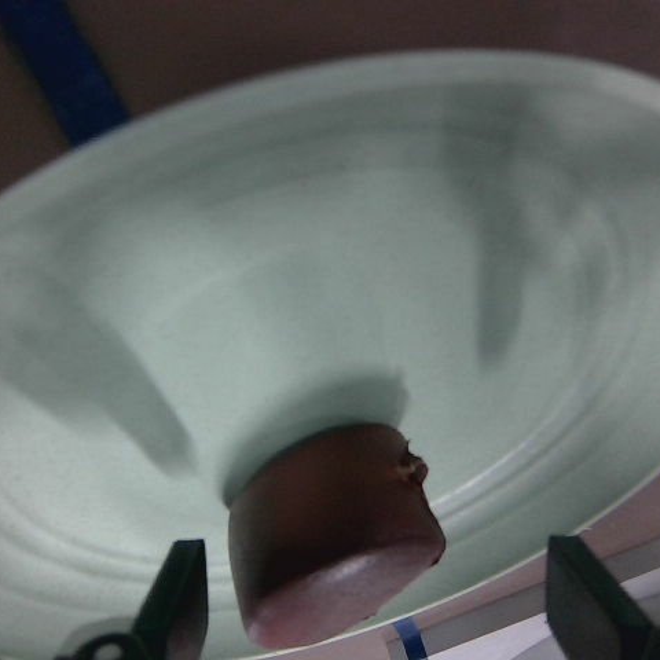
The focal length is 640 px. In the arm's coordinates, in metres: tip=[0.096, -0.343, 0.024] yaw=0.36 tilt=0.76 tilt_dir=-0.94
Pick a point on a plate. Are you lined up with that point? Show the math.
Plate: at (487, 253)
Spot straight below the gripper: (373, 560)
Gap right in the picture ≈ 0.029 m
Gap up in the picture ≈ 0.072 m
Picture right, in the arm's axes = (cos(yaw), sin(yaw)) = (cos(0.36), sin(0.36)) = (0.936, 0.352)
Picture up, in the arm's axes = (-sin(yaw), cos(yaw)) = (-0.352, 0.936)
Move = gap right × picture right + gap up × picture up = 0.029 × (0.936, 0.352) + 0.072 × (-0.352, 0.936) = (0.002, 0.078) m
Goal = tip + move = (0.096, -0.343) + (0.002, 0.078) = (0.098, -0.265) m
Length of the move = √(0.002² + 0.078²) = 0.078 m
Lined up (within 0.02 m)? 0.078 ≥ 0.02, so no
